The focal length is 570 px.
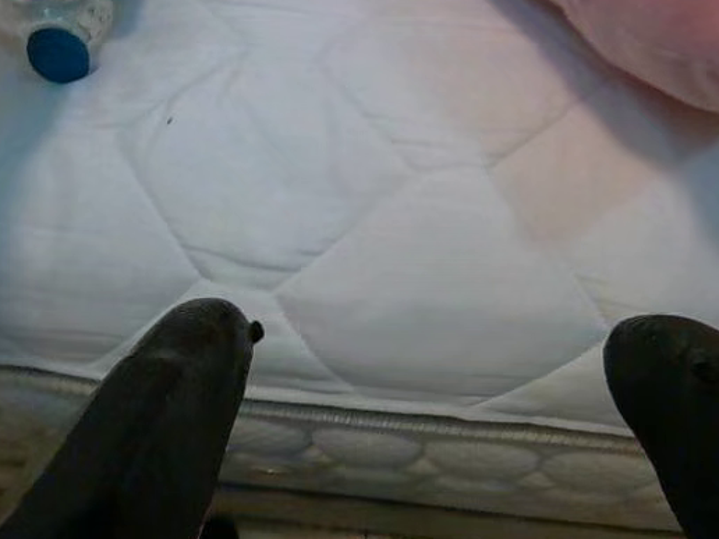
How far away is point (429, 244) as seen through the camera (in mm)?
246

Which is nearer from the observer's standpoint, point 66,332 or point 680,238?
point 680,238

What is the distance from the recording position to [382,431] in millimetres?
311

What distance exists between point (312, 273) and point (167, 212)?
0.07 m

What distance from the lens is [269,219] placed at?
262 millimetres

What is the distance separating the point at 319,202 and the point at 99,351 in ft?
0.47

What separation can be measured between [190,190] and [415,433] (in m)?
0.17

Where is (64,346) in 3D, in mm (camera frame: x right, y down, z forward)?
(-153, 40, 302)

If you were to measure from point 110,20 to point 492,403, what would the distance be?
0.28m

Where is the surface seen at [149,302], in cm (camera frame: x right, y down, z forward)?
(-10.0, 1.6, 27.5)

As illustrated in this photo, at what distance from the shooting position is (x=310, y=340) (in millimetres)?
268

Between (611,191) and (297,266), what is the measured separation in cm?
14.1

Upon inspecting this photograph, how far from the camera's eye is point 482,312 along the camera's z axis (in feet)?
0.80

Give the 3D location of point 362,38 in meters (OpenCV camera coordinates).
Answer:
(0.002, -0.116, 0.287)

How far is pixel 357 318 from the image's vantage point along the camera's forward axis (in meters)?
0.26

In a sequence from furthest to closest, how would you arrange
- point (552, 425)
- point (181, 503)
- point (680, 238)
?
point (552, 425) > point (680, 238) > point (181, 503)

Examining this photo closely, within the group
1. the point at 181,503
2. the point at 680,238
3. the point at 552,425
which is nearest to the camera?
the point at 181,503

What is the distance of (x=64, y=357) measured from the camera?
308 millimetres

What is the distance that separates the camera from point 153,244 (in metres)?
0.27

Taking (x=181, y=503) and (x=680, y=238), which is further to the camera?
(x=680, y=238)

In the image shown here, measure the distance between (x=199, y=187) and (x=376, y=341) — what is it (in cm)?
11.0

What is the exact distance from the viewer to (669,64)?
0.732ft
